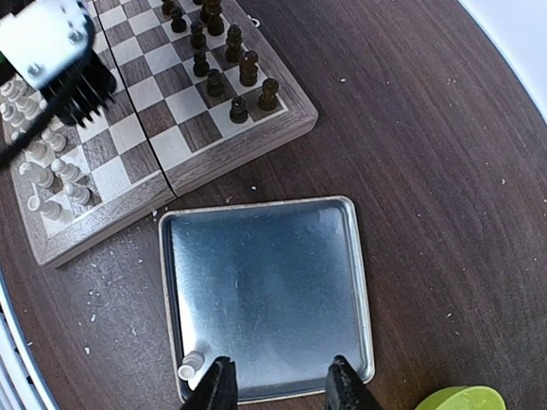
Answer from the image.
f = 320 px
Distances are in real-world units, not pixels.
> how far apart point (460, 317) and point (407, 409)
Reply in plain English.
Close to 10.6 centimeters.
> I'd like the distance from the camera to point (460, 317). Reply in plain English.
Maybe 27.5 centimeters.
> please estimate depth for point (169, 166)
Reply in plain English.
Looks like 25.4 centimeters.
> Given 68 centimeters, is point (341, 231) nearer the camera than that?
Yes.
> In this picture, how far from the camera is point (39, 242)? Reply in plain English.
It's roughly 23.0 centimeters from the lens.
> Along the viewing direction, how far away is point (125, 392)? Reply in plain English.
Depth: 23.3 centimeters.
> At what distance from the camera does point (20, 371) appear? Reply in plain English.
Approximately 22.2 centimeters.
